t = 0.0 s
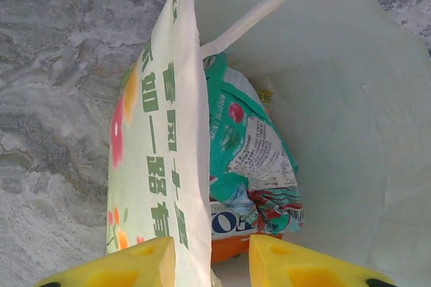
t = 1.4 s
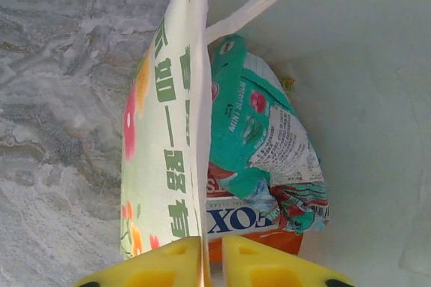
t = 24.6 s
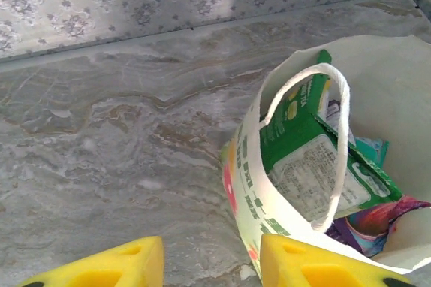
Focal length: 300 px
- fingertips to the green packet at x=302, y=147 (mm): 161
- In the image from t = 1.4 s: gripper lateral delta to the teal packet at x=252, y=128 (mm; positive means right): 22
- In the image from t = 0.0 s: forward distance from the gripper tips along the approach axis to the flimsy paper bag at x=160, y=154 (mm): 53
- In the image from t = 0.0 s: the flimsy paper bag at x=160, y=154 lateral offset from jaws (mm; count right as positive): -24
